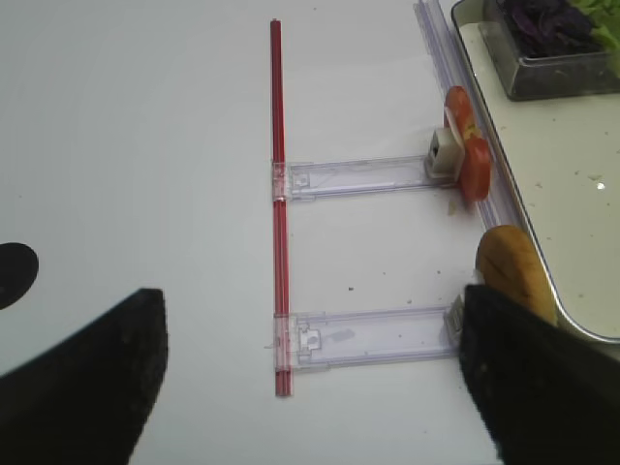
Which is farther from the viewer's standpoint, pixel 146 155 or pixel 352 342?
pixel 146 155

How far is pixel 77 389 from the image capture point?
79 millimetres

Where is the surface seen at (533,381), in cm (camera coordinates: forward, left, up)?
(8.6, -4.0, -3.1)

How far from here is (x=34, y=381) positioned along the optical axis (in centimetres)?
7.5

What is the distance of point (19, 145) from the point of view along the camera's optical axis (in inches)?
17.68

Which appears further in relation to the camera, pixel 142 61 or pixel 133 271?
pixel 142 61

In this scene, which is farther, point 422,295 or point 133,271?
point 133,271

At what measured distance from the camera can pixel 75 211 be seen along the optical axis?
403 mm

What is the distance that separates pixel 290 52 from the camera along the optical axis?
0.500 meters

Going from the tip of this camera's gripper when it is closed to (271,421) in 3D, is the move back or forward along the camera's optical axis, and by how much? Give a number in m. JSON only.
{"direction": "forward", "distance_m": 0.182}

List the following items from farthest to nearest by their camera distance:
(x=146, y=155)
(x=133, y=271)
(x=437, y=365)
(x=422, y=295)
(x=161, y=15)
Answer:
(x=161, y=15), (x=146, y=155), (x=133, y=271), (x=422, y=295), (x=437, y=365)

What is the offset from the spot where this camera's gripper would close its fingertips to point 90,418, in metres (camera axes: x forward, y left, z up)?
(-0.038, 0.039, -0.008)

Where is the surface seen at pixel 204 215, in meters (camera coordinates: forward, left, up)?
(0.393, 0.088, -0.004)

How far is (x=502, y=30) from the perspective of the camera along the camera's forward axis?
455 millimetres

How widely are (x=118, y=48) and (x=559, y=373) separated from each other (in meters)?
0.546

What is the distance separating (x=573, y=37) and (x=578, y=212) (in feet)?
0.621

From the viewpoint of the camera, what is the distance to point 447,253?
36.1 centimetres

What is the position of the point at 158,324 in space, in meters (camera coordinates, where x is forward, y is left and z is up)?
(0.114, 0.037, -0.027)

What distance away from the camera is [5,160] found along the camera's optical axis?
0.440 m

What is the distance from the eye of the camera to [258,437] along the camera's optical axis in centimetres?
29.9

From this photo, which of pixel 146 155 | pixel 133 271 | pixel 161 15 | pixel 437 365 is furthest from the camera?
pixel 161 15

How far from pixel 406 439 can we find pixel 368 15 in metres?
0.424

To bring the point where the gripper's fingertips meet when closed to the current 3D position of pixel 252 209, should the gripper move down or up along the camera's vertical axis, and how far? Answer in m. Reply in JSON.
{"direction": "up", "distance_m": 0.029}

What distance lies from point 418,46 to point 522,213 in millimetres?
222

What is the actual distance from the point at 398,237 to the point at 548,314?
14.2cm

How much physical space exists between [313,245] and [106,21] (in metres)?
0.384

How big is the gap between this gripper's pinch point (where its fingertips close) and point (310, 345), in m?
0.217
